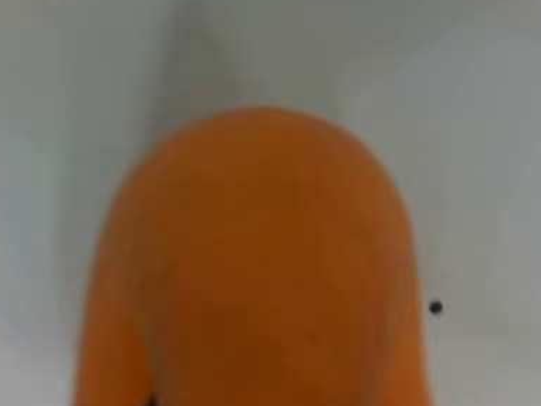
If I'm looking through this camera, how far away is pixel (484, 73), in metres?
The camera is 0.18 metres from pixel (484, 73).
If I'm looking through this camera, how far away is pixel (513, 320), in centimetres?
About 19 centimetres.
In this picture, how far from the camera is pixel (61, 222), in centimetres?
It's about 18 centimetres away.
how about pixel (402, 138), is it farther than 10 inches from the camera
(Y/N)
N
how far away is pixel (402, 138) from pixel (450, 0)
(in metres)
approx 0.03 metres
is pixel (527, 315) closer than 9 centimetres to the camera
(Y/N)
N
